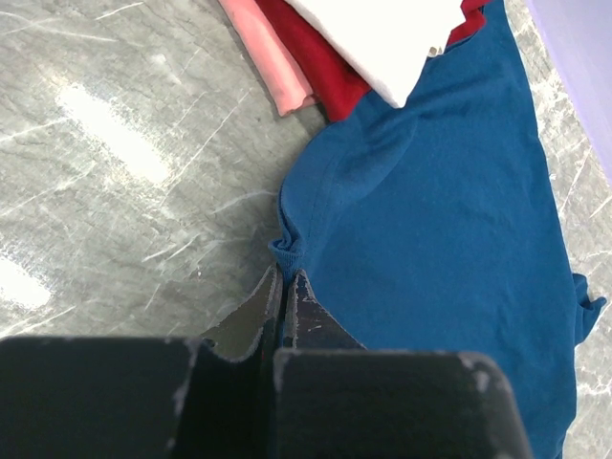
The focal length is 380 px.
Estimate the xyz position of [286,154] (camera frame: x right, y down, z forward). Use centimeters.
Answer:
(-1.4, -6.0, 29.2)

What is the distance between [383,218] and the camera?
1.112 feet

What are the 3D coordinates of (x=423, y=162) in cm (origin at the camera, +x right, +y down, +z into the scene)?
(11.2, -6.6, 35.2)

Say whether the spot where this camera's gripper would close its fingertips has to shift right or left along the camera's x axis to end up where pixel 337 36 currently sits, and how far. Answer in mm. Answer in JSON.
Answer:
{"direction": "right", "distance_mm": 26}

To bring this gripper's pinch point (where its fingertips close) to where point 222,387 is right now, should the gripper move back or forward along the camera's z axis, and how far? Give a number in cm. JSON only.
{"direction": "back", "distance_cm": 10.2}

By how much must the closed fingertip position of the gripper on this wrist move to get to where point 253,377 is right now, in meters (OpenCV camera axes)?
(-0.001, 0.003, -0.097)

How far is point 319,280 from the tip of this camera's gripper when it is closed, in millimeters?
167

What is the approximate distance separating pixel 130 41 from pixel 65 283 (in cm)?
15.9

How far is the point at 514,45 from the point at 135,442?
0.481m

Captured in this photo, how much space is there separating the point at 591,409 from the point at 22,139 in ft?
2.451

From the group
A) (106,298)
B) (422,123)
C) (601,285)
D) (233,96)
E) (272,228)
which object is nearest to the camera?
(106,298)

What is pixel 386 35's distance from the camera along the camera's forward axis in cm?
24.2

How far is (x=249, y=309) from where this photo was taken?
9.9cm

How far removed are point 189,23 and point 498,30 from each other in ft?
1.016

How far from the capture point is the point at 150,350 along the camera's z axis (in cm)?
3.3

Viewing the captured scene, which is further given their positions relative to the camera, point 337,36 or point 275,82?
point 275,82

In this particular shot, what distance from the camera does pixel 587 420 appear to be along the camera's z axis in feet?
1.790

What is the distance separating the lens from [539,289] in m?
0.446

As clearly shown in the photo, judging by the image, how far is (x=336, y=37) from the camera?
231 millimetres

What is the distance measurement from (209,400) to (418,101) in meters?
0.341

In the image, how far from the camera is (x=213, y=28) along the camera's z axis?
259 millimetres

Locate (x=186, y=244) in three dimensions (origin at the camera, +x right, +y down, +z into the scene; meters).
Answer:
(-0.083, 0.009, 0.264)

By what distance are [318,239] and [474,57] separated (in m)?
0.250

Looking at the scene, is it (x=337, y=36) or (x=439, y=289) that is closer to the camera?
(x=337, y=36)

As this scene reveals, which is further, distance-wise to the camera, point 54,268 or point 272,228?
point 272,228

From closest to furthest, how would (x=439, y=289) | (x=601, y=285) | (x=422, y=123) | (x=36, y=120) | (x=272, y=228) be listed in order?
(x=36, y=120) < (x=272, y=228) < (x=422, y=123) < (x=439, y=289) < (x=601, y=285)

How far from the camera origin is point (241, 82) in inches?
10.66
